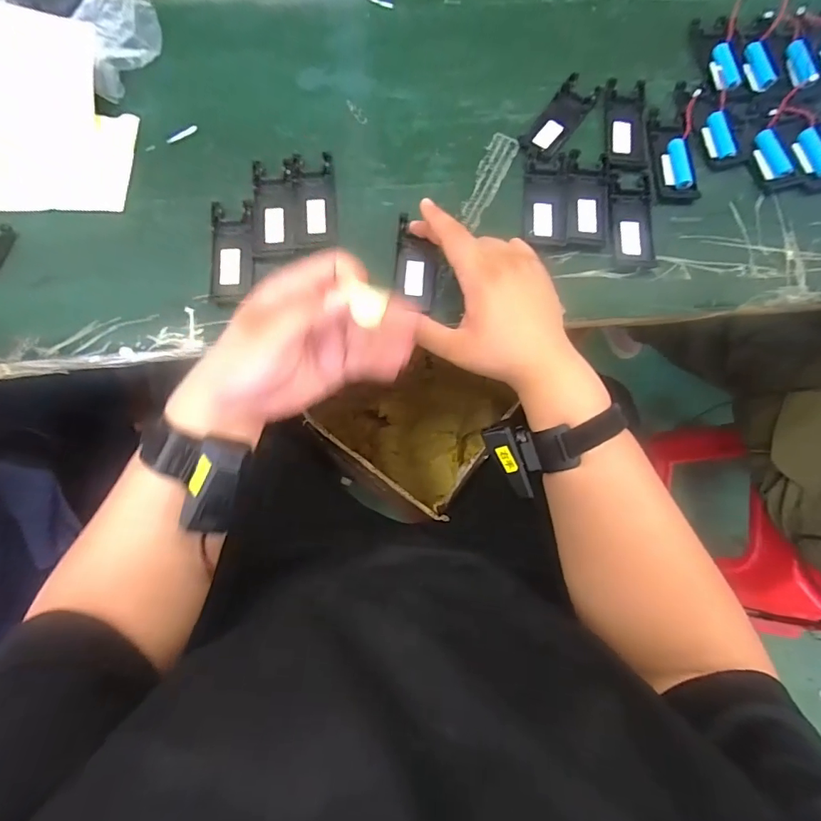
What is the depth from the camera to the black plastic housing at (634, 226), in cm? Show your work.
Opposite edges: (628, 171), (634, 271)
Physical size across the line of sight ≈ 9.5 cm
Size in pixels = sqrt((634 - 628)^2 + (271 - 171)^2) = 100 px
Focal length ≈ 470 px
Depth = focal length * physical size / size in pixels = 470 * 9.5 / 100 = 44.6 cm
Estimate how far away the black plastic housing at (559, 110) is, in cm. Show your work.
Opposite edges: (578, 74), (520, 147)
Physical size across the line of sight ≈ 9.5 cm
Size in pixels = sqrt((578 - 520)^2 + (147 - 74)^2) = 93 px
Depth = focal length * physical size / size in pixels = 470 * 9.5 / 93 = 48.0 cm
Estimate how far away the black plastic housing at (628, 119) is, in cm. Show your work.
Opposite edges: (614, 79), (619, 166)
Physical size across the line of sight ≈ 8.8 cm
Size in pixels = sqrt((619 - 614)^2 + (166 - 79)^2) = 87 px
Depth = focal length * physical size / size in pixels = 470 * 8.8 / 87 = 47.5 cm
